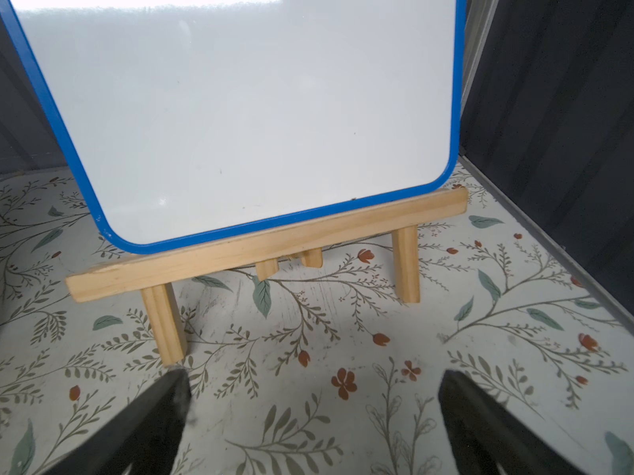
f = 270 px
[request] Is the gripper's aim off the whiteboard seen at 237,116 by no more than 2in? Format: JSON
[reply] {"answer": false}
